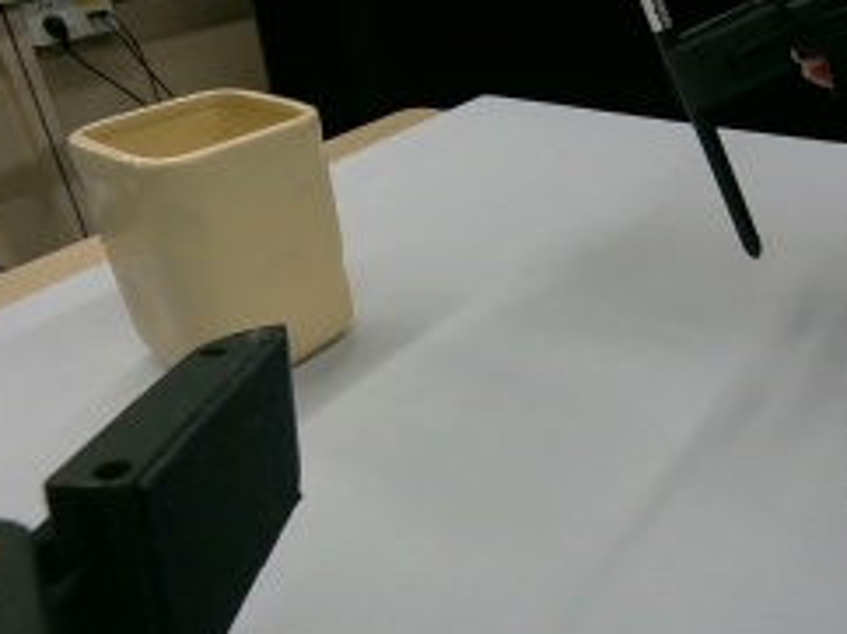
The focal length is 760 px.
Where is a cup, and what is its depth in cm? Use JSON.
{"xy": [204, 173], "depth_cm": 28.2}
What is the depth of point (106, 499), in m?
0.064
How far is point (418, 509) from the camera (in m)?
0.270
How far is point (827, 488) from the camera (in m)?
0.273
